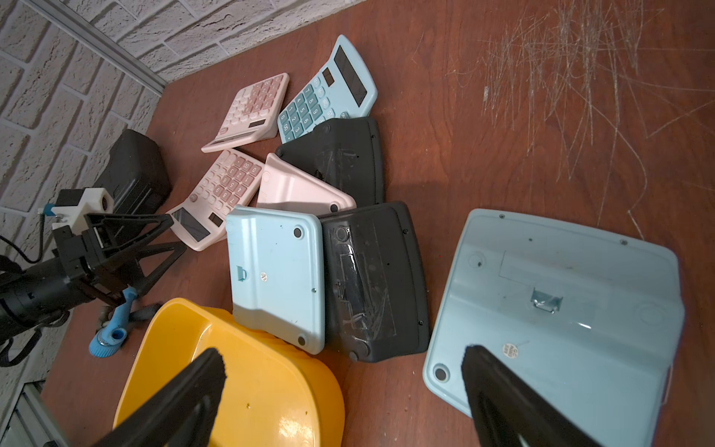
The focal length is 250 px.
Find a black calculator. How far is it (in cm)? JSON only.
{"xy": [371, 282], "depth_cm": 19.8}
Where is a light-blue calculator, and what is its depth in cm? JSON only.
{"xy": [561, 302], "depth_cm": 16.3}
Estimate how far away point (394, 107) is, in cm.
29.7
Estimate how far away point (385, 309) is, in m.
0.20
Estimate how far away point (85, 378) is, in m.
0.43
